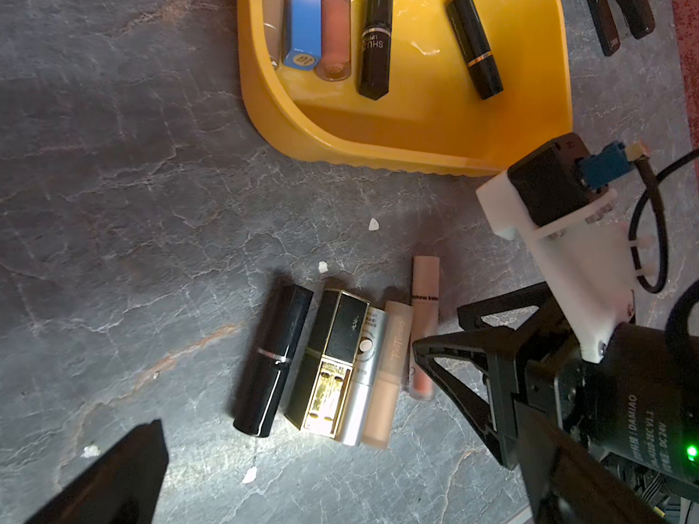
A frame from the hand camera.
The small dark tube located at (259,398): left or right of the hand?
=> Left, that's it.
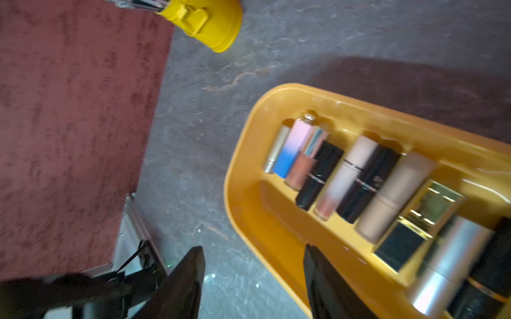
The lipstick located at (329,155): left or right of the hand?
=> Right, that's it.
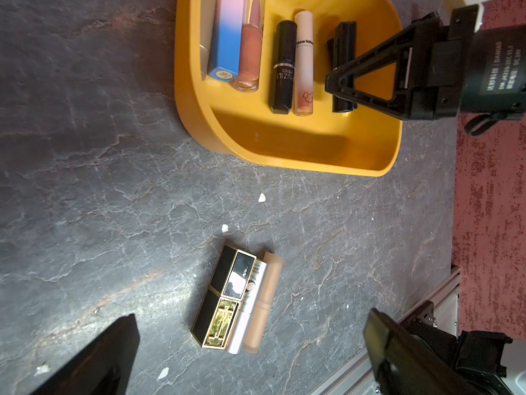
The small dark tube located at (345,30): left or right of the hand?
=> Right, that's it.
